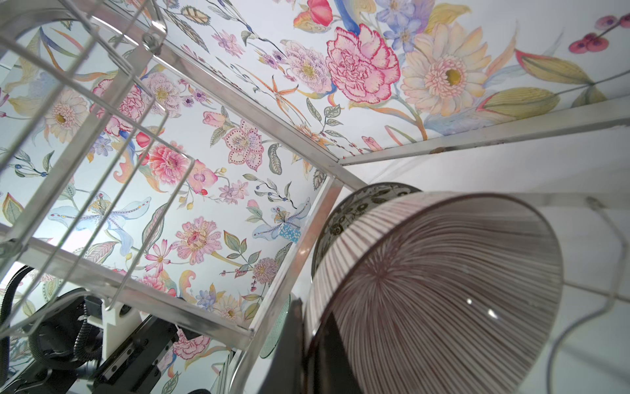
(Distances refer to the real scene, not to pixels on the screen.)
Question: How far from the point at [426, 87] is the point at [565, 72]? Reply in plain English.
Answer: Estimated: 0.132 m.

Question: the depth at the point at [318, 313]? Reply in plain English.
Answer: It's about 0.072 m away.

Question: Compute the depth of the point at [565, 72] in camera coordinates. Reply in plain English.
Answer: Looks like 0.204 m.

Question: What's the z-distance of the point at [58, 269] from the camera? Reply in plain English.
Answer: 0.149 m.

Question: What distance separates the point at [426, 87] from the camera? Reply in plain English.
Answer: Maybe 0.310 m.

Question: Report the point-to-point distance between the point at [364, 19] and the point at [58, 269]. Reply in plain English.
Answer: Approximately 0.371 m.

